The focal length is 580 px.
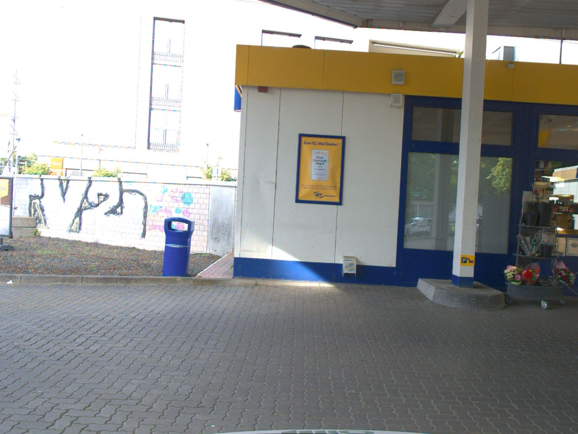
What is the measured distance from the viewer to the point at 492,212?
9322 millimetres

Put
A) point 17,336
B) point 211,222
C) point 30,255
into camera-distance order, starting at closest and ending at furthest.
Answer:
1. point 17,336
2. point 30,255
3. point 211,222

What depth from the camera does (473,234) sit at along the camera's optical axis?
328 inches

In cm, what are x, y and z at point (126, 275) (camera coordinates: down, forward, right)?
(93, 974, -270)

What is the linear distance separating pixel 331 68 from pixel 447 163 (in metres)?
2.36

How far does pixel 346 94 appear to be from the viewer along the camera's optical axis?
9.20m

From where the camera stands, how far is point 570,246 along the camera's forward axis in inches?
364

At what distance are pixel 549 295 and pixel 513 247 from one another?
52.9 inches

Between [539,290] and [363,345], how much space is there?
3386 millimetres

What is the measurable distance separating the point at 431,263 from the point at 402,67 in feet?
9.77

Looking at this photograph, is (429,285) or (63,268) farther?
(63,268)

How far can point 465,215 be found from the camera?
27.2 feet

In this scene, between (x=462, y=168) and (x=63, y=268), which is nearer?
(x=462, y=168)

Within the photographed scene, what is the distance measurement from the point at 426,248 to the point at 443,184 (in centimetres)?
101

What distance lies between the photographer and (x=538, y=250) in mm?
8344

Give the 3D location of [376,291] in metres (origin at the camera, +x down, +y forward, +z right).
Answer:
(1.07, 8.83, 1.33)

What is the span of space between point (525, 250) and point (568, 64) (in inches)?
118

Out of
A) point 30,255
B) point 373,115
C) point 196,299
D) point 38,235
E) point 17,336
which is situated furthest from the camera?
point 38,235

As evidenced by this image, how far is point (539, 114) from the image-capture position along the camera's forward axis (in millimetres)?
9205

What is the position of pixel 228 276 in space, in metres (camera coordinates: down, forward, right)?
(0.92, 9.38, -0.97)

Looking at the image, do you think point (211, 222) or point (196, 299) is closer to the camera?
point (196, 299)

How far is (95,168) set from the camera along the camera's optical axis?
127 feet

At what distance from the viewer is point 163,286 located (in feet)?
29.6
